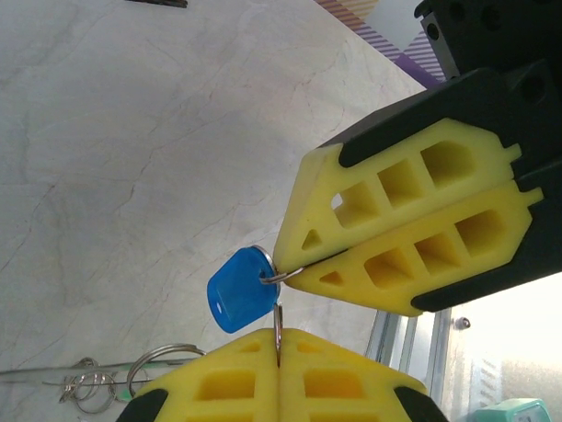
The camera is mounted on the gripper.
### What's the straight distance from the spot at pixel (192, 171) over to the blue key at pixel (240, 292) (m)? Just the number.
0.229

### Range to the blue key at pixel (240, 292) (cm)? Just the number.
10.3

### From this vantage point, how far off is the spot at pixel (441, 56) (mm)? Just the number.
122

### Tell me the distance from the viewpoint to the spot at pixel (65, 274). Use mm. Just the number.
234

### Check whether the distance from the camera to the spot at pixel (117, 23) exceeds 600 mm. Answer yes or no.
No

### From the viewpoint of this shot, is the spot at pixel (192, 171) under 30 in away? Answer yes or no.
Yes

